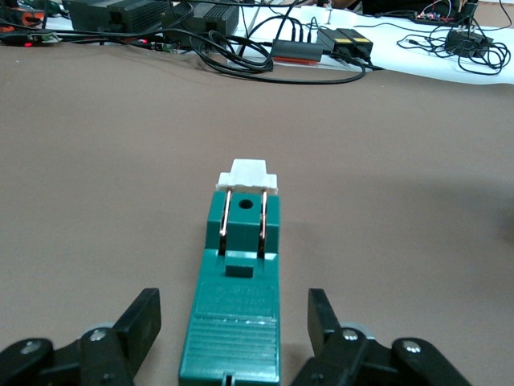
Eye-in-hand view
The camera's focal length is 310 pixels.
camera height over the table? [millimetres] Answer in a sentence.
The camera is at 169 millimetres.
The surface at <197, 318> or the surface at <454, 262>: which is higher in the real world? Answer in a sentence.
The surface at <197, 318> is higher.
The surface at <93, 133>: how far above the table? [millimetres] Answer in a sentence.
Its height is 0 millimetres.
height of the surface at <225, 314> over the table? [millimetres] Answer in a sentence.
It's 31 millimetres up.
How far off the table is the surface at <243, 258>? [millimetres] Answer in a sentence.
It's 32 millimetres up.
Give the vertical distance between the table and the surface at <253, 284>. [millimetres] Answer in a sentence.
It's 31 millimetres up.
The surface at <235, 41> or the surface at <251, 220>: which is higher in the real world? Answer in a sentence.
The surface at <251, 220> is higher.
